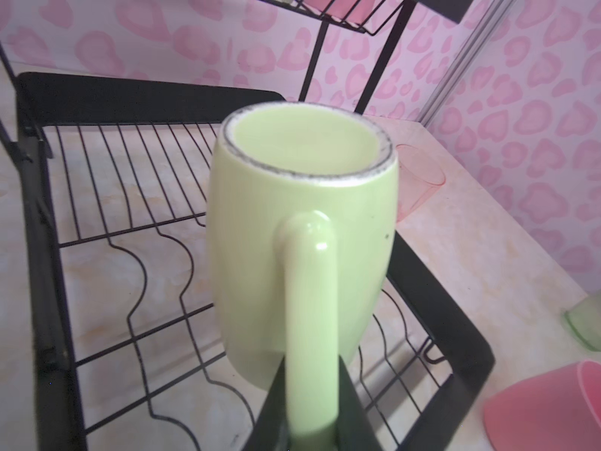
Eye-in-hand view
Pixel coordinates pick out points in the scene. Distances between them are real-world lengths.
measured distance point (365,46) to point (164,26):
39.3 centimeters
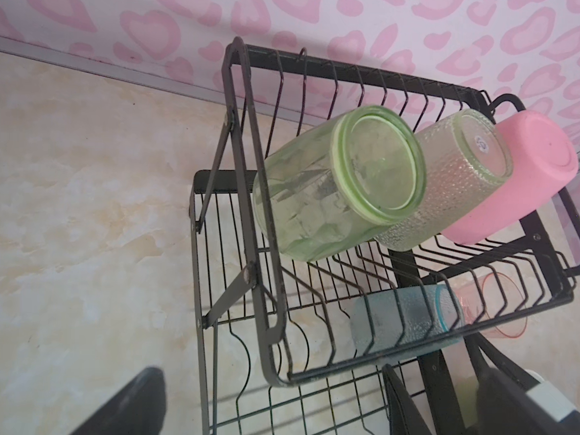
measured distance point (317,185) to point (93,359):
31.0 centimeters
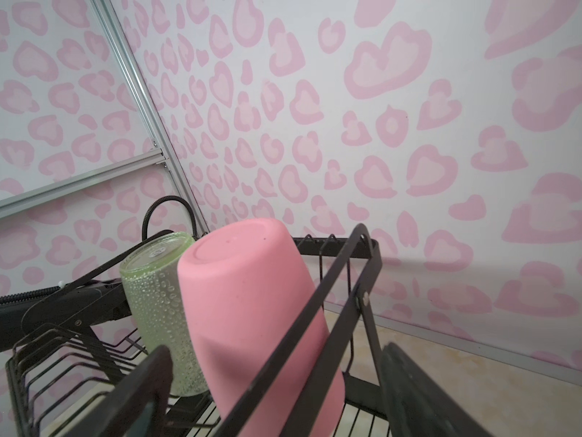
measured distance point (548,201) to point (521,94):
10.7 centimeters
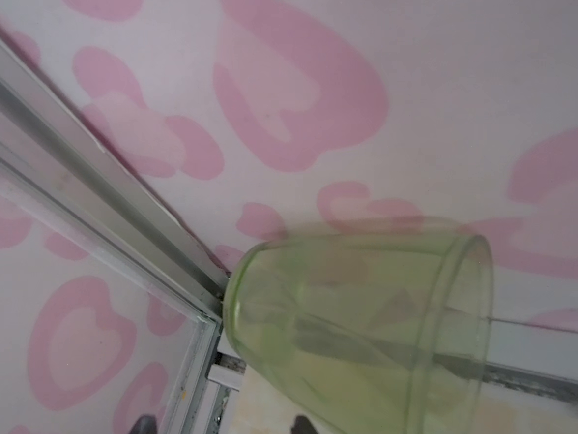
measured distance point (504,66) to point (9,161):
17.1 centimeters
